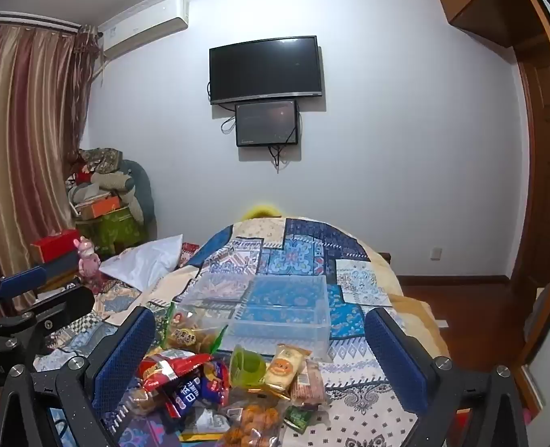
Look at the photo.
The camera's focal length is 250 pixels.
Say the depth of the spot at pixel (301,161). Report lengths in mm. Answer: 1565 mm
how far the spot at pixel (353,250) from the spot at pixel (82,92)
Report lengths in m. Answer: 2.464 m
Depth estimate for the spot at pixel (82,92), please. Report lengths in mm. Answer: 1508 mm
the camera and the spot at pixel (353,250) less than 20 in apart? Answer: no
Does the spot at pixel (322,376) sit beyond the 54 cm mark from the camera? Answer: no
